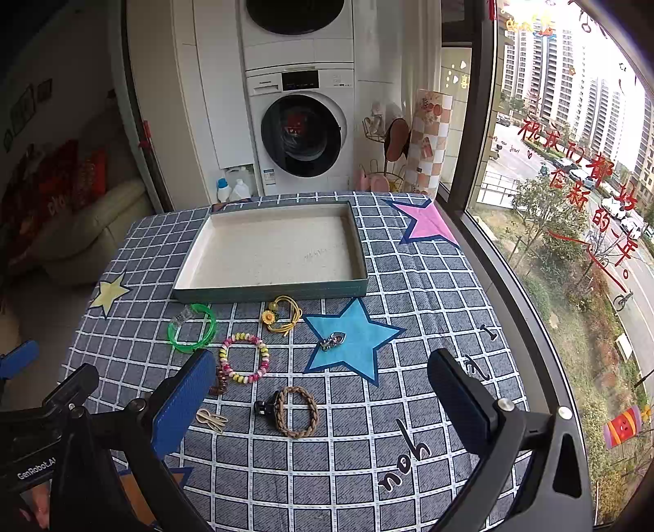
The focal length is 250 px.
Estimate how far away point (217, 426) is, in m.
0.233
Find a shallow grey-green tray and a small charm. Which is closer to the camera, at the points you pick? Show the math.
Shallow grey-green tray: at (303, 250), depth ≈ 42.3 cm
Small charm: at (337, 339), depth ≈ 30.8 cm
Compare the depths: 30.8 < 42.3
Answer: small charm
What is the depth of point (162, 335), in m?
0.319
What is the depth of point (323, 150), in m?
1.201
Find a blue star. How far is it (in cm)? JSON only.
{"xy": [366, 335], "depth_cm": 31.3}
